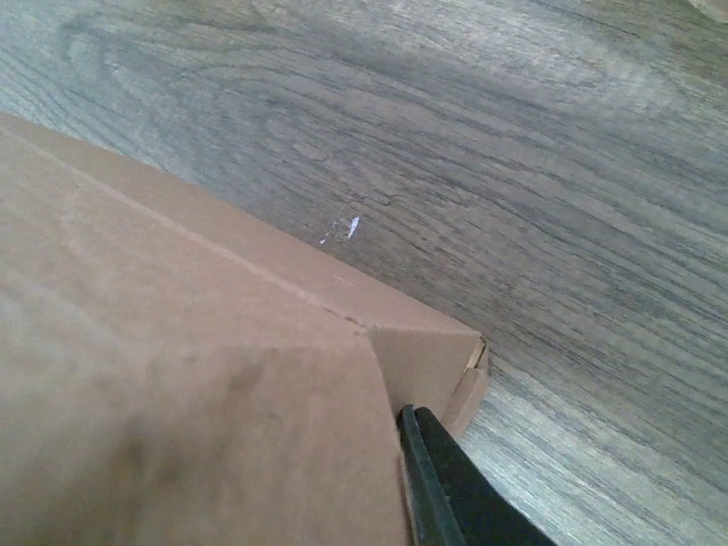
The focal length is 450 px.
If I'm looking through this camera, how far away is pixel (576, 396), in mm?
Roughly 177 mm from the viewpoint.

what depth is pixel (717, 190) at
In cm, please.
Around 17.5 cm.

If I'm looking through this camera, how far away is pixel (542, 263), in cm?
Maybe 19.1 cm.

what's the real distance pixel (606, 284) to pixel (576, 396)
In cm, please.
Roughly 4.7 cm in a straight line.

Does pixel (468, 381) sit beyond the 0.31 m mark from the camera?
no

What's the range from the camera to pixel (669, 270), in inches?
I'd say 6.9 in.

